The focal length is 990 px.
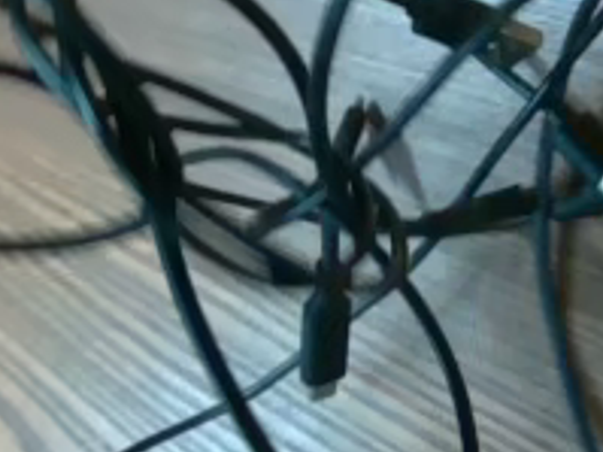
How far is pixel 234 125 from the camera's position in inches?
13.37

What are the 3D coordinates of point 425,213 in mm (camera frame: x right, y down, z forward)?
(36, -3, 292)

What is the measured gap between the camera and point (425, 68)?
0.960ft

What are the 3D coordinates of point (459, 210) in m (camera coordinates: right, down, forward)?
(0.045, -0.004, 0.285)

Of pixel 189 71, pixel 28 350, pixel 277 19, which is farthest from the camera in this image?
pixel 28 350

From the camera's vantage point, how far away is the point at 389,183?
0.987 feet

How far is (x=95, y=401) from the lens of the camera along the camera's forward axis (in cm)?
39.3

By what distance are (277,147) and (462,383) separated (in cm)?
9.9

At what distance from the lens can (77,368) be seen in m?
0.40

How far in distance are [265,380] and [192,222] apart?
6.3 centimetres

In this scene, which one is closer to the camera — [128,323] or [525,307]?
[525,307]

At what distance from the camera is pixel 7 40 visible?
0.42 meters

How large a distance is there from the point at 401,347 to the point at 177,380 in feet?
0.33

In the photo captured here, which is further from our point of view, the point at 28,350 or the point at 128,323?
the point at 28,350

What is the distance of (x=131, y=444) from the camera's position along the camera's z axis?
0.38 meters

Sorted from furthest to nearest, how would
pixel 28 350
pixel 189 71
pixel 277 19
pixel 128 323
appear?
1. pixel 28 350
2. pixel 128 323
3. pixel 189 71
4. pixel 277 19

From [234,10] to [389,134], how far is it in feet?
0.25

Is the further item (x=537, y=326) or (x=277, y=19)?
(x=277, y=19)

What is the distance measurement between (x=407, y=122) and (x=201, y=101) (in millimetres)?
86

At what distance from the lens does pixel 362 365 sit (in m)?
0.31

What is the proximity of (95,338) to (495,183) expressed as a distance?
0.611ft

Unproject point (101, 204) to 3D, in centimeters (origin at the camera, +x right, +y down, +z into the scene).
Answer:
(-7.9, -0.8, 38.5)

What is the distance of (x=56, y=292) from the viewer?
1.333ft
